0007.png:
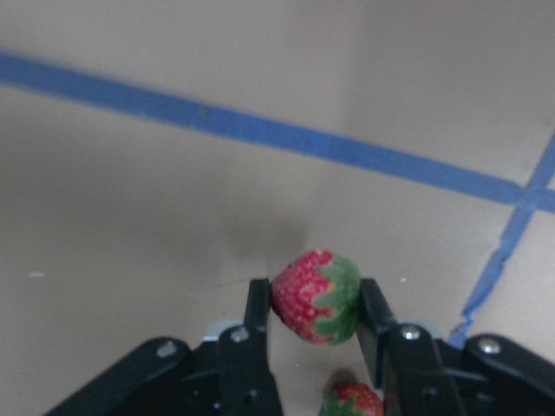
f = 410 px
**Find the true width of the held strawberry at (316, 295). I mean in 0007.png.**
0.029 m

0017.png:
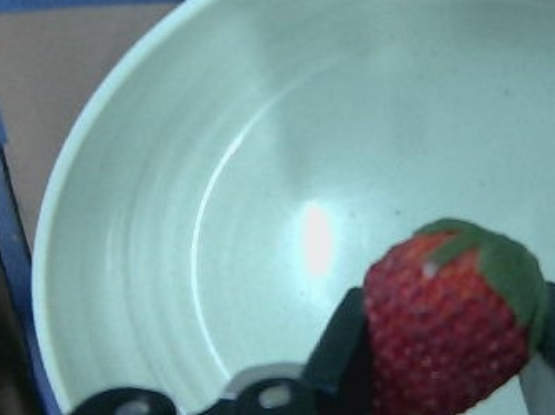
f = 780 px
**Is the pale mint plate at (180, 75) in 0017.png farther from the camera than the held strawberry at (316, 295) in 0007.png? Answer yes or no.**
Yes

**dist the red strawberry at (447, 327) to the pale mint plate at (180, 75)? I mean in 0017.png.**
0.078 m

